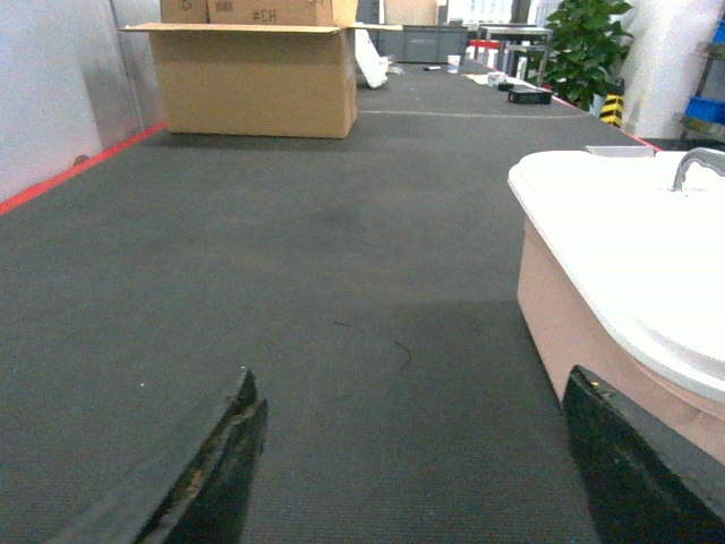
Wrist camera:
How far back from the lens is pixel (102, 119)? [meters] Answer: 1.053 m
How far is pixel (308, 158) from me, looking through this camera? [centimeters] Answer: 100.5 cm
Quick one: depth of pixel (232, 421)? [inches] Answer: 3.2 in
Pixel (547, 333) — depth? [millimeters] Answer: 390 mm
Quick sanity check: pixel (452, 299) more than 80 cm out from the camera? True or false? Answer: False
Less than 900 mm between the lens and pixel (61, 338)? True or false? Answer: True
